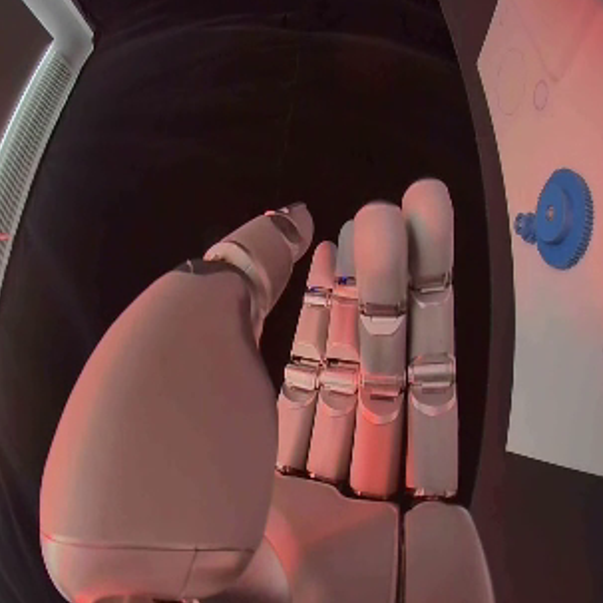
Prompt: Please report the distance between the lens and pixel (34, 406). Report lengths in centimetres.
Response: 58.6 centimetres

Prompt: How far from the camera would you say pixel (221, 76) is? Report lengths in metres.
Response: 0.696 metres

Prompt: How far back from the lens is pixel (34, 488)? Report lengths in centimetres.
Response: 53.1 centimetres

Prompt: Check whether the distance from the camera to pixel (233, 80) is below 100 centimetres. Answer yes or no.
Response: yes

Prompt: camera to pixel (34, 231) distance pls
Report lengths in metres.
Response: 0.726 metres

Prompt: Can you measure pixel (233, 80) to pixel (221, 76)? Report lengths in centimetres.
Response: 5.0 centimetres

